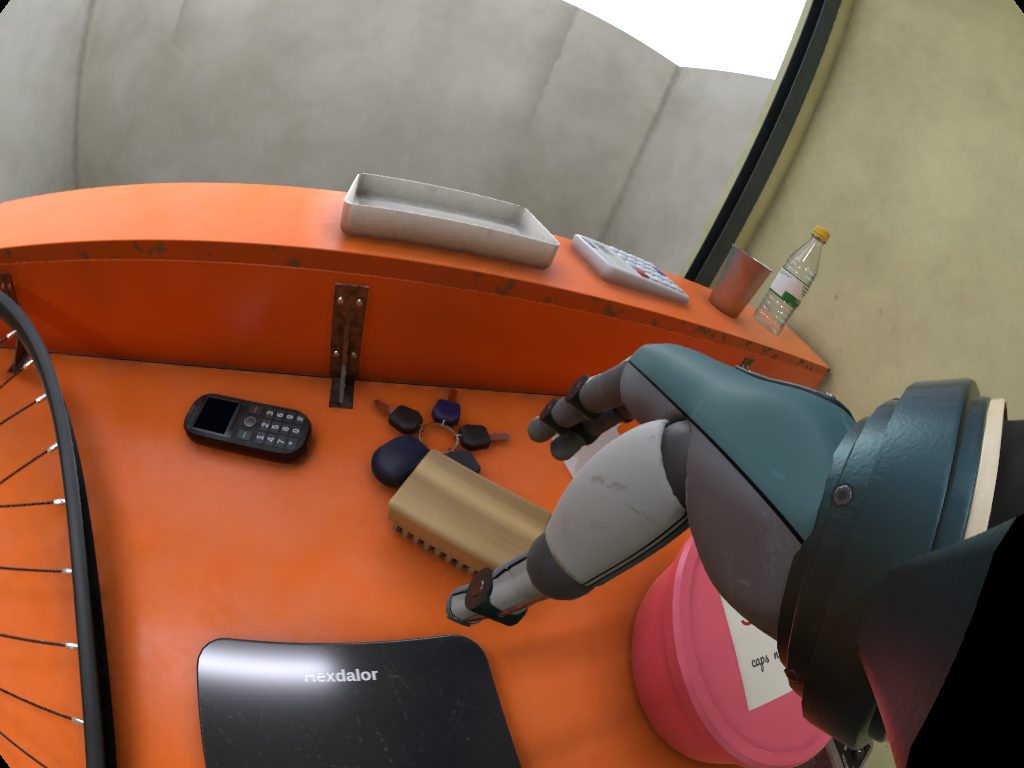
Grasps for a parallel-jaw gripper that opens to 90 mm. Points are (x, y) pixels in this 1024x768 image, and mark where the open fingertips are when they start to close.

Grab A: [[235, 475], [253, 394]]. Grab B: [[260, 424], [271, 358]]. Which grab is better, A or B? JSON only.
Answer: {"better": "A", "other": "finger_hits_object"}

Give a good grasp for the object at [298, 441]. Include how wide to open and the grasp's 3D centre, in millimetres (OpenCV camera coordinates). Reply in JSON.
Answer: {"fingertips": [[235, 476], [255, 394]], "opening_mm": 86, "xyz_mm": [-211, 38, 249]}

